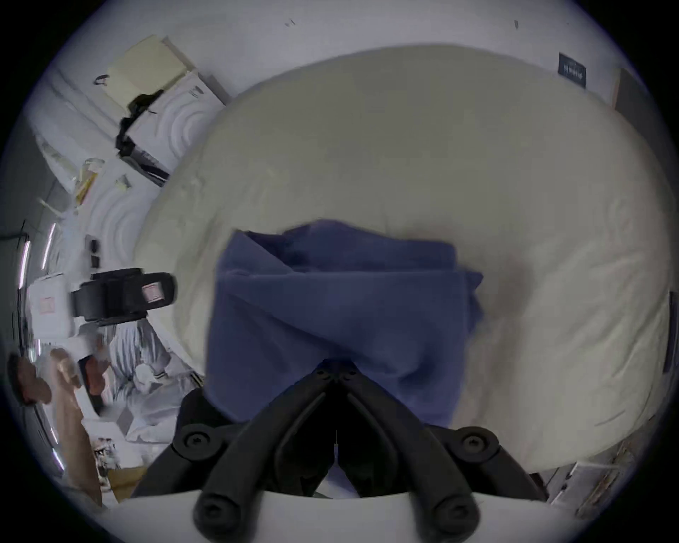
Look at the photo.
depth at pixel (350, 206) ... 19.9cm.
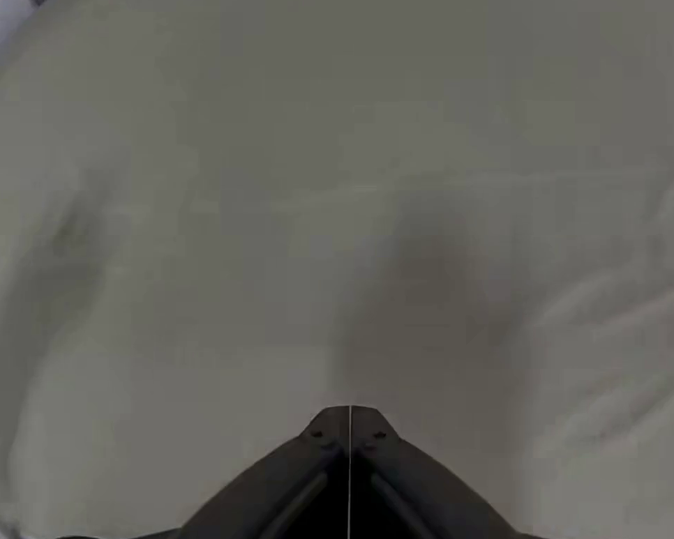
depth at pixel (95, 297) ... 27.7cm.
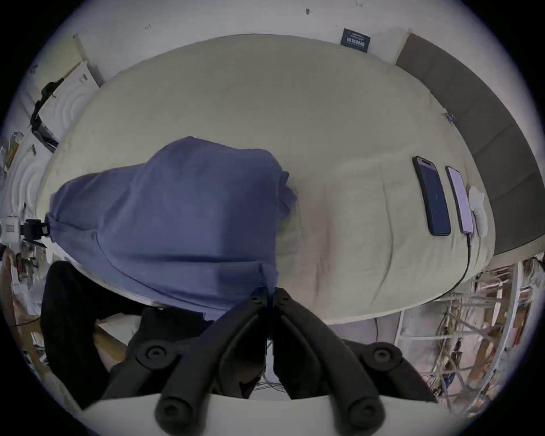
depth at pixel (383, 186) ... 19.3cm.
